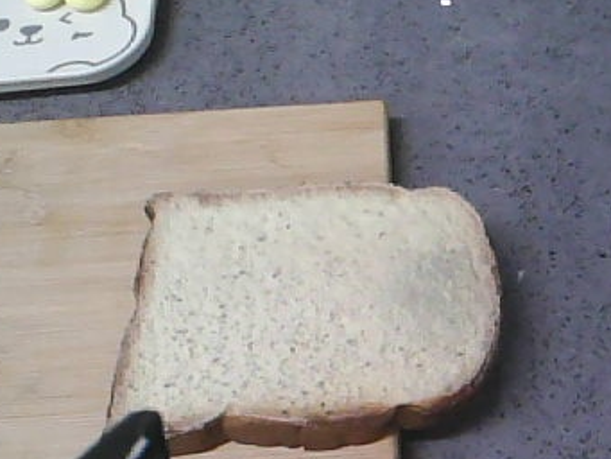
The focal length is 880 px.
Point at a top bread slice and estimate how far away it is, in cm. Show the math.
Pixel: (309, 316)
Endpoints: (129, 325), (498, 309)
Size in the image = √((498 - 129)² + (325 - 309)²) = 369 px
Physical size ≈ 13.6 cm
Depth = focal length · physical size / size in the image = 880 · 13.6 / 369 = 32.4 cm
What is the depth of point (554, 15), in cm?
46.9
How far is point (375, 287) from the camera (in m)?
0.33
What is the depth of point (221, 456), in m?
0.31
